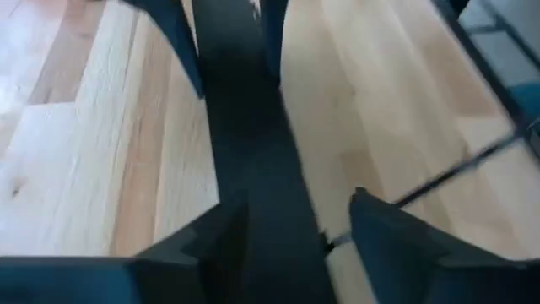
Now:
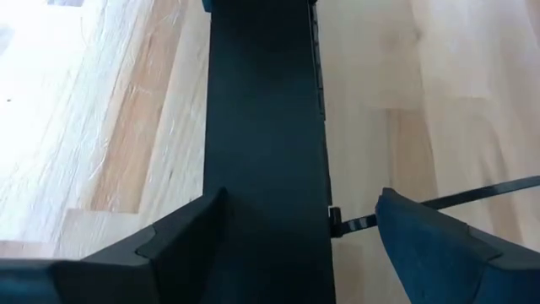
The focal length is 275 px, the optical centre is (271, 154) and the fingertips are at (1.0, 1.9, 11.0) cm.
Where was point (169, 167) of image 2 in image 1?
[172, 225]
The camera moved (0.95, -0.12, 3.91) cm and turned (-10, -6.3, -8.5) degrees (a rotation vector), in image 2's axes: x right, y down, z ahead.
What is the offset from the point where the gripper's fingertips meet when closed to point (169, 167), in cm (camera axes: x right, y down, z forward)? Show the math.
In image 1: (172, 225)
Lens distortion: small
Corrected for the turn = (172, 225) rotated by (10, 6.3, 8.5) degrees = (202, 162)
Parallax in x = 202 - 169 = 33 px
Pixels from centre = 202 - 271 = -69 px
Depth = (focal length · move right - pixels from centre · move ahead) / parallax = (275 · 0.95 - (-69) · 3.91) / 33 = (261.25 - (-269.79)) / 33 = 531.04 / 33 = 16.1 cm
Right of the camera = (x - centre x) · depth / focal length = (169 - 271) · 16.1 / 275 = -6.0 cm
Down from the camera = (y - centre y) · depth / focal length = (167 - 154) · 16.1 / 275 = 0.8 cm
From the fingertips = (right, down, depth) - fingertips = (-6.0, 0.8, 16.1) - (1.0, 1.9, 11.0) = (-7.0, -1.1, 5.1) cm
Would the fingertips close on that exact spot? no
